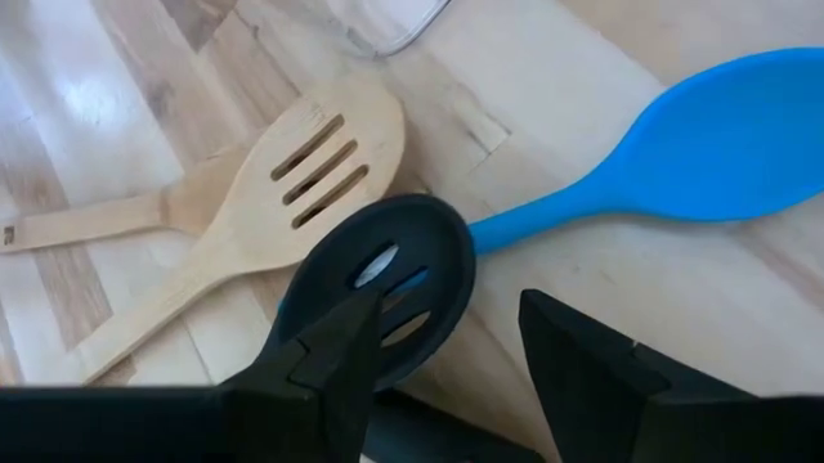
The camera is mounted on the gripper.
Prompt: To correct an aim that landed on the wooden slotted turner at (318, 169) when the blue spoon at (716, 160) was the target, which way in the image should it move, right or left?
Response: right

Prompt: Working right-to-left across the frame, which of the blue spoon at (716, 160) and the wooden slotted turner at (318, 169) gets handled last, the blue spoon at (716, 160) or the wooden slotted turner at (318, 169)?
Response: the wooden slotted turner

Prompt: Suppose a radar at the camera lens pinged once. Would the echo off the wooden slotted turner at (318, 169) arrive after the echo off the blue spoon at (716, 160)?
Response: yes

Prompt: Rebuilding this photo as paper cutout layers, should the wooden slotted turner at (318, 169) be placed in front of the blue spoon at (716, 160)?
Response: no

